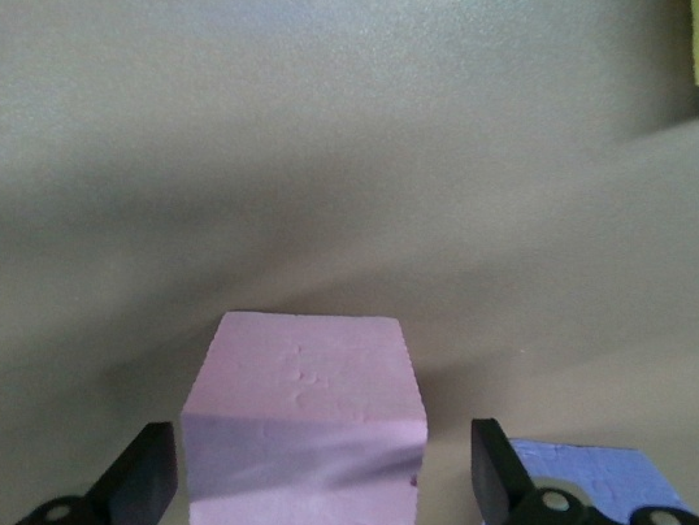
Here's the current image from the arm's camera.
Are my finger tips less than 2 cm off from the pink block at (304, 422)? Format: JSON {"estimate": false}
